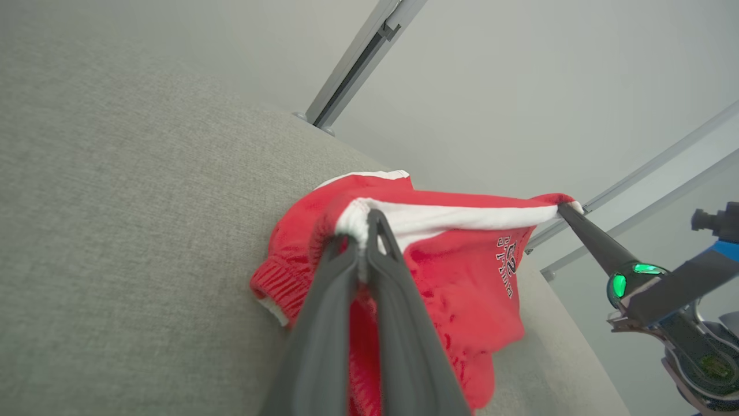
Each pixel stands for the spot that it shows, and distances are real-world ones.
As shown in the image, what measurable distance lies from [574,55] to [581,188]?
1.817ft

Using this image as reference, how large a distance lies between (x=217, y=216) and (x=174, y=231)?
0.99 inches

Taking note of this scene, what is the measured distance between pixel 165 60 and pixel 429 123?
58.6 cm

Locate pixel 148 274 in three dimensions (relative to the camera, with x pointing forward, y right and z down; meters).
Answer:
(0.125, -0.100, 0.033)

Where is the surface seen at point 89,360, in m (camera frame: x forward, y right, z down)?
(0.096, -0.101, 0.058)

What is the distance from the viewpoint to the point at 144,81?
0.660 feet

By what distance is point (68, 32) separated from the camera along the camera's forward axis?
0.187 m

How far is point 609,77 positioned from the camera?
70.6cm

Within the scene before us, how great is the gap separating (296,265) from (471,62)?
2.115 feet

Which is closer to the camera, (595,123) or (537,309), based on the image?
(537,309)

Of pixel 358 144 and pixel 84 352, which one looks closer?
pixel 84 352

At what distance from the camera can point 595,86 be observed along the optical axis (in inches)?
28.40

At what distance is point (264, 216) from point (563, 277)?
1298mm

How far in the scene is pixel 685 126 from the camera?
87.3 cm

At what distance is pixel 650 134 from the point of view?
87.7 centimetres

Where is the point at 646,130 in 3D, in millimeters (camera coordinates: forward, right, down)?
(862, 879, -224)

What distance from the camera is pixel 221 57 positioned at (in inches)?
20.54

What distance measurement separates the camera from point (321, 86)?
1.970 feet

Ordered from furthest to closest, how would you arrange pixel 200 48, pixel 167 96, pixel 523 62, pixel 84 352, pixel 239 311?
pixel 523 62, pixel 200 48, pixel 167 96, pixel 239 311, pixel 84 352

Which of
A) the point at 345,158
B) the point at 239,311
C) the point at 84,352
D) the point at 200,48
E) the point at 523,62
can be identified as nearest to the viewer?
the point at 84,352

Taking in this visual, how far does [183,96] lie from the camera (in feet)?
0.715

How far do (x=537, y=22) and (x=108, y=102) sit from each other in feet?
2.422

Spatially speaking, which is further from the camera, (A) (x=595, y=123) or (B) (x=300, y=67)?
(A) (x=595, y=123)
